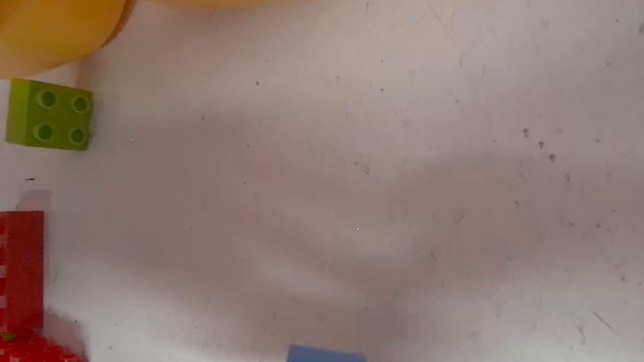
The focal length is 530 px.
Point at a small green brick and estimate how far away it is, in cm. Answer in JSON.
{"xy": [48, 108], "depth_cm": 27.1}
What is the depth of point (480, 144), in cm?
17.5
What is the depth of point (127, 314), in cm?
26.8
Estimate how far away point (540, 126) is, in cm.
16.5
